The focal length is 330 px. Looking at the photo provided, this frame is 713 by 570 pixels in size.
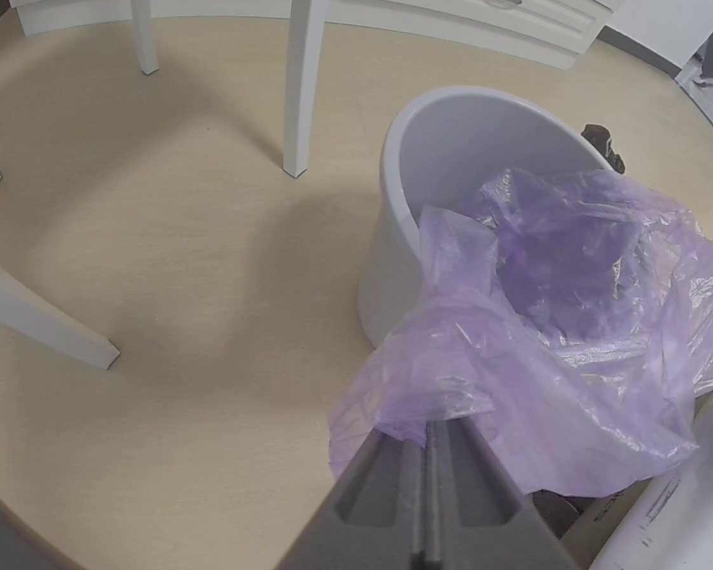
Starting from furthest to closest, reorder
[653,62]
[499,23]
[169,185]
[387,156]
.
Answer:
[653,62], [499,23], [169,185], [387,156]

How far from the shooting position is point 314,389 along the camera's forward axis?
357 millimetres

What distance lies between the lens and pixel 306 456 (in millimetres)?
330

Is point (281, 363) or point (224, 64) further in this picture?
point (224, 64)

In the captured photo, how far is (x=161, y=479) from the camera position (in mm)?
296

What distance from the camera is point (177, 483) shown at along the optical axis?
11.73 inches

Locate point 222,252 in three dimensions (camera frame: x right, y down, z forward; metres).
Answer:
(-0.163, -0.036, 0.395)

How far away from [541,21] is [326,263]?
2.960 ft

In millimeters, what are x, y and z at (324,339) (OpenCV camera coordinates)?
(-37, 61, 378)

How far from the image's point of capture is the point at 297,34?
0.262m

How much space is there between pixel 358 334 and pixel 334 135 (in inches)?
12.51

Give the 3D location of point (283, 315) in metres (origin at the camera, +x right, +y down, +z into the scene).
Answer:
(-0.083, 0.035, 0.381)

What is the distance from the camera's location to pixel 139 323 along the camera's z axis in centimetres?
34.8

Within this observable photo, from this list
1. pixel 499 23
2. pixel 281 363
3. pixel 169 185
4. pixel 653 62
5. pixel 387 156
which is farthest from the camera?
pixel 653 62

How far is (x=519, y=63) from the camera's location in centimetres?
75.0

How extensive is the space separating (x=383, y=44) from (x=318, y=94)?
278 mm

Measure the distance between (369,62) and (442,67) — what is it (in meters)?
0.187

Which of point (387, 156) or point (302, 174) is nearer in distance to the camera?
point (387, 156)

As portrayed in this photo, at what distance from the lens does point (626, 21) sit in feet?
3.338

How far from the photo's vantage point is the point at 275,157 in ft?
1.510

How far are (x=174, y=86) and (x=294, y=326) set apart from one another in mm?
468

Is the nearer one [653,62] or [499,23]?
[499,23]

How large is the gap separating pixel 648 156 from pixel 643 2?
1206 mm
